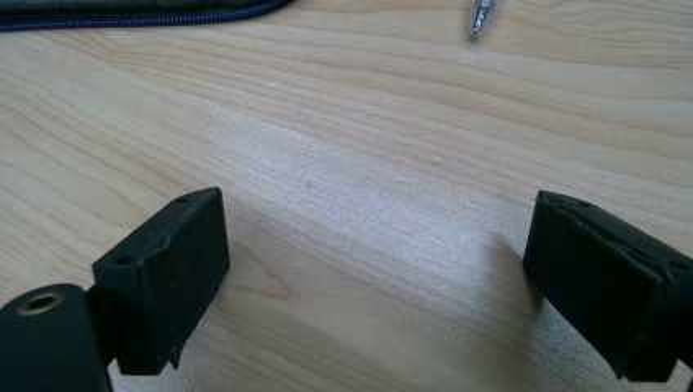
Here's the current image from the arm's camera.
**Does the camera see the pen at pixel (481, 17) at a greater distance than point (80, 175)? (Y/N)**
Y

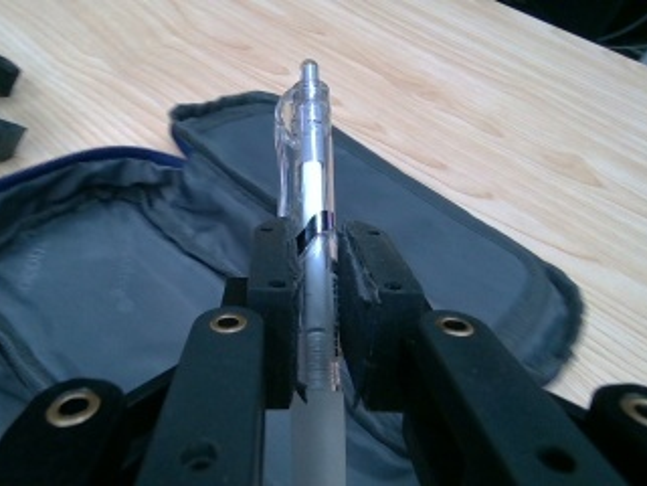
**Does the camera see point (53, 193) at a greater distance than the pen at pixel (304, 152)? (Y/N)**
Y

